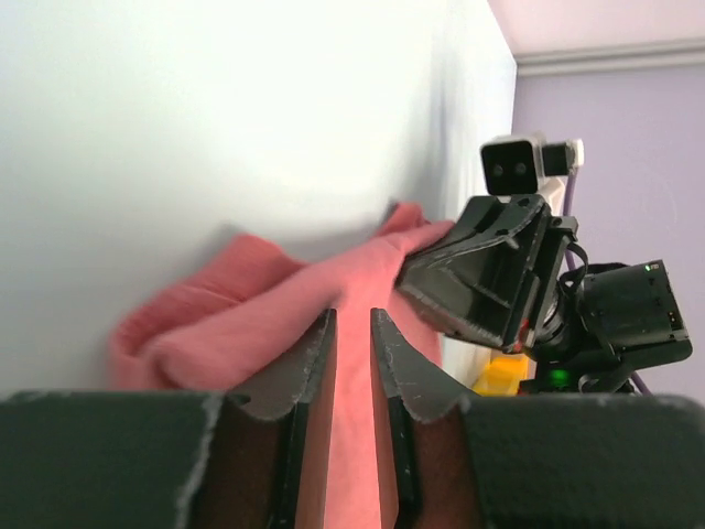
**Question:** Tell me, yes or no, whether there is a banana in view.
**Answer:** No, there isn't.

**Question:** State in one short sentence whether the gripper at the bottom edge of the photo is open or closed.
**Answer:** The gripper is open, with a gap between its fingers.

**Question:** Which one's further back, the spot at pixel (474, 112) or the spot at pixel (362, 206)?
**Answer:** spot at pixel (474, 112)

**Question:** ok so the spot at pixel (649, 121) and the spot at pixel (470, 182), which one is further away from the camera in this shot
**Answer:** spot at pixel (649, 121)

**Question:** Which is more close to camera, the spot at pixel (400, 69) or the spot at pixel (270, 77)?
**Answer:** spot at pixel (270, 77)

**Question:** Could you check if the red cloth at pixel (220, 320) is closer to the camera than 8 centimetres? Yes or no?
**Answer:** No.

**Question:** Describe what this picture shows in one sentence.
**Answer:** A wrist camera looks past dark gripper fingers at a piece of coral-pink fabric on a white surface, with another black robot gripper touching the fabric at the right.

